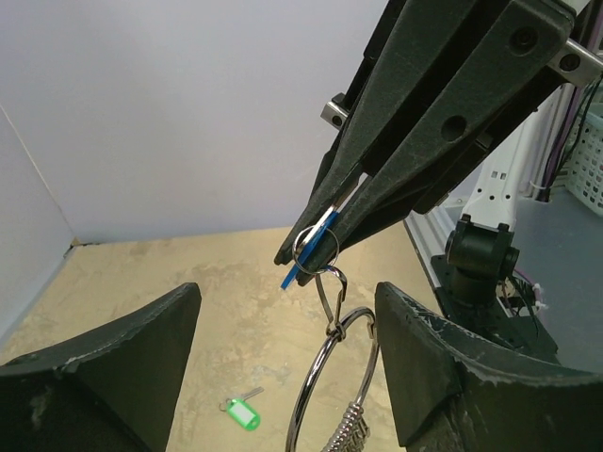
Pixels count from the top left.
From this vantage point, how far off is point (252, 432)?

around 442 millimeters

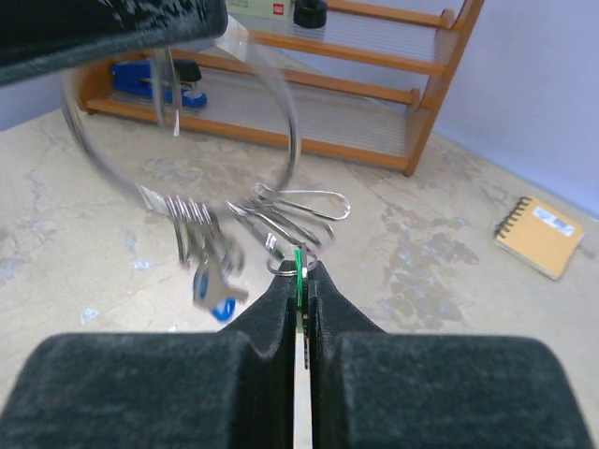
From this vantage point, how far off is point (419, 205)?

around 484 millimeters

